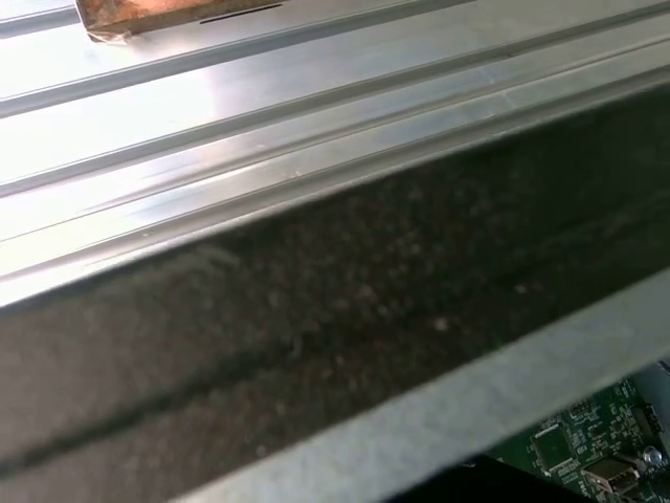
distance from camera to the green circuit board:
7.0 in
